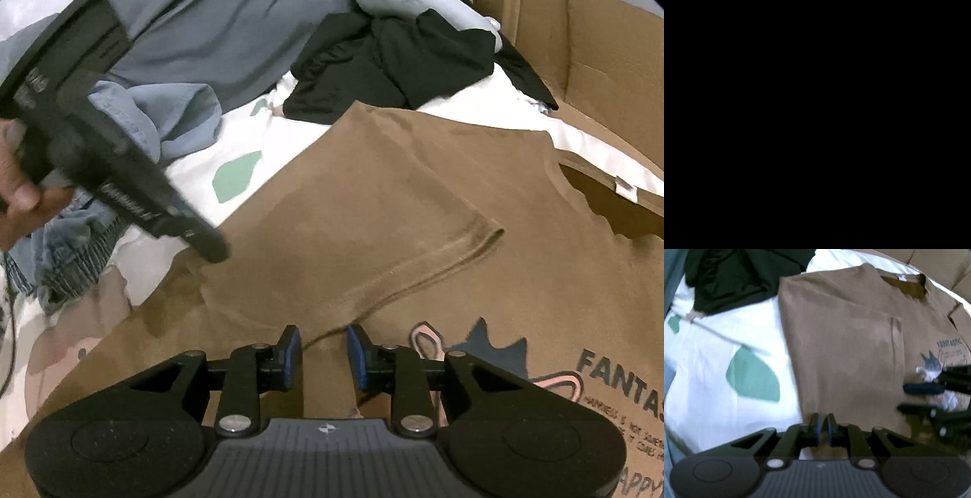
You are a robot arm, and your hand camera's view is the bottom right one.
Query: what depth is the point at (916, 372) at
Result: It's about 19.0 centimeters away.
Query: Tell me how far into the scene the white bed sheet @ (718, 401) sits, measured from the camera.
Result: 15.4 centimeters or so.
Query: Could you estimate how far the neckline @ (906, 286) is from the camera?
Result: Around 25.3 centimeters.
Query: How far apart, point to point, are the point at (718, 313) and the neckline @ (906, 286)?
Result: Roughly 35.9 centimeters in a straight line.
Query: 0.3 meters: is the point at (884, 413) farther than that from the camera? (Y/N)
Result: N
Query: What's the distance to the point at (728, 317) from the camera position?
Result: It's about 18.2 centimeters away.
